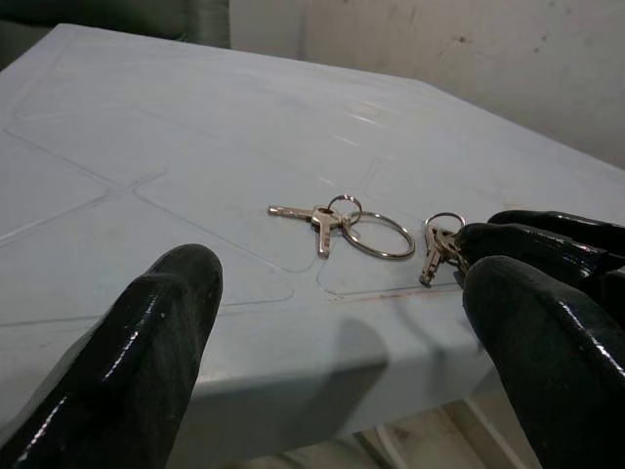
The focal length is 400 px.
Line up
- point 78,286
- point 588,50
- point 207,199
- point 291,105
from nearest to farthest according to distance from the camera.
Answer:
1. point 78,286
2. point 207,199
3. point 291,105
4. point 588,50

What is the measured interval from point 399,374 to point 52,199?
18.5cm

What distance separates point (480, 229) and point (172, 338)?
15.7 centimetres

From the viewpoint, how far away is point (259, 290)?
165mm

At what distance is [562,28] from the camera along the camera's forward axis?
2.710 feet

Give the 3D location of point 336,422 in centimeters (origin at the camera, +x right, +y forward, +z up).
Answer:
(0.6, 15.4, -7.4)

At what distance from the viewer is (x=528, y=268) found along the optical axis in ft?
0.29

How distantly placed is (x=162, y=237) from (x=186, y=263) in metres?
0.11

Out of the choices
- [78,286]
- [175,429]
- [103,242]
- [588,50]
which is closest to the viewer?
[175,429]

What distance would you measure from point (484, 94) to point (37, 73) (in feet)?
2.88

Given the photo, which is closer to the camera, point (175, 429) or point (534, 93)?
point (175, 429)

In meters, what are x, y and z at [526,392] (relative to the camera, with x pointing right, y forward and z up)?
(0.040, 0.077, -0.031)

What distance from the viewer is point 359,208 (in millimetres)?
247

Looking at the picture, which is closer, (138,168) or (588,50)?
(138,168)

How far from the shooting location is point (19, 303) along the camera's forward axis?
0.438ft

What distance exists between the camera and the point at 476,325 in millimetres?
99

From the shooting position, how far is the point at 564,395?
6.7 cm

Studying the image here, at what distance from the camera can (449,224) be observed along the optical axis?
25.9cm

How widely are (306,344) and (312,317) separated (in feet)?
0.05

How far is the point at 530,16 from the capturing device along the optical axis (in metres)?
0.85

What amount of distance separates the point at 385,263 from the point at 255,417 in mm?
101

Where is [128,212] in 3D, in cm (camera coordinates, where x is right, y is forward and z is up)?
(-9.6, 19.8, 1.1)

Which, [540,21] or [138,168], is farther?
[540,21]
